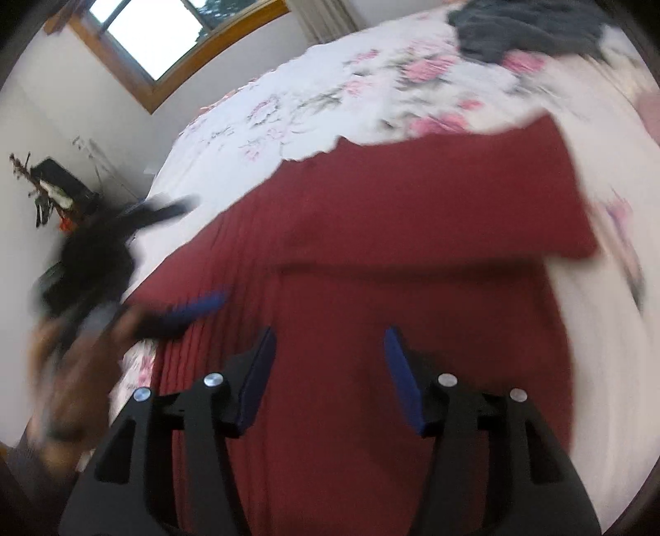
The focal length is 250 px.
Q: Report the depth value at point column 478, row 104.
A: approx. 254 millimetres
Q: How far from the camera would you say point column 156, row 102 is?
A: approx. 1386 millimetres
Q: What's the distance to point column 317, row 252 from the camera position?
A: approx. 262 millimetres
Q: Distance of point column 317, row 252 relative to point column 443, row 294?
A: approx. 135 millimetres
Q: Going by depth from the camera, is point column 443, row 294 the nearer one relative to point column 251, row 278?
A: yes
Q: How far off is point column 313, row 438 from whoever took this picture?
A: approx. 171 millimetres
